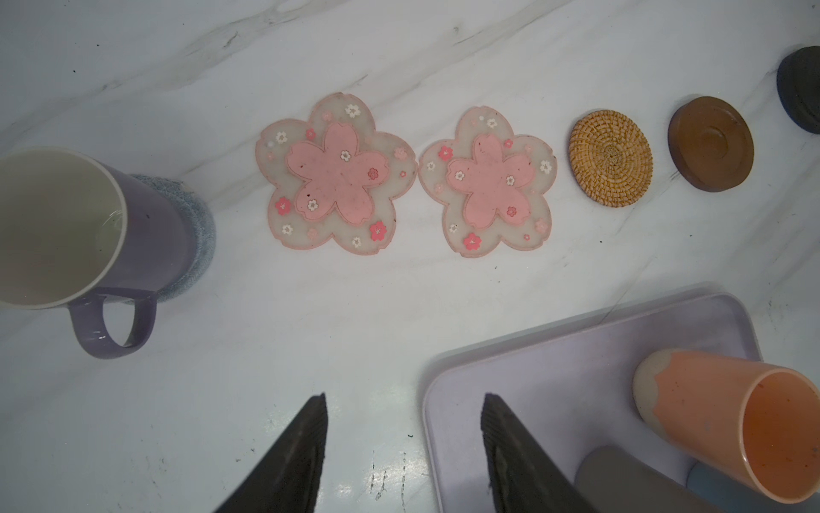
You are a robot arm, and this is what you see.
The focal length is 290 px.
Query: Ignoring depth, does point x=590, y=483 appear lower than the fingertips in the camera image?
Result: yes
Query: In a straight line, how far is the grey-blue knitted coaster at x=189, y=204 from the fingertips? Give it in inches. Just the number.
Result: 10.6
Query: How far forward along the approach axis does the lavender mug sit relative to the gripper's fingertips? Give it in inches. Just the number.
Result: 5.9
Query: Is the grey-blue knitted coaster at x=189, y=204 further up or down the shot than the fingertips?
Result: up
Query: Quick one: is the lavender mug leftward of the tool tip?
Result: yes
